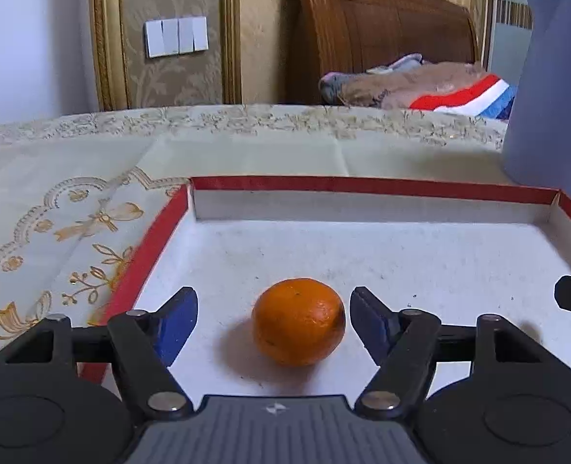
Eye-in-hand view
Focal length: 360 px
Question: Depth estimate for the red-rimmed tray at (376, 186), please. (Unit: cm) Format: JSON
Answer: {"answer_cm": 25.9}

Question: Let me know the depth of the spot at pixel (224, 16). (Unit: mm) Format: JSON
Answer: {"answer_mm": 844}

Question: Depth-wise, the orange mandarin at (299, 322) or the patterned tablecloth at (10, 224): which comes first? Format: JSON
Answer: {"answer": "orange mandarin"}

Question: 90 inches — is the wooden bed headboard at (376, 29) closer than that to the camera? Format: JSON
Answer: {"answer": true}

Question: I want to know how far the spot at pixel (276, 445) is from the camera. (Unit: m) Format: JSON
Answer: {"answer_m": 0.052}

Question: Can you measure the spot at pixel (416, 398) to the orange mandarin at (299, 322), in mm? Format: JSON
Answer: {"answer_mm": 92}

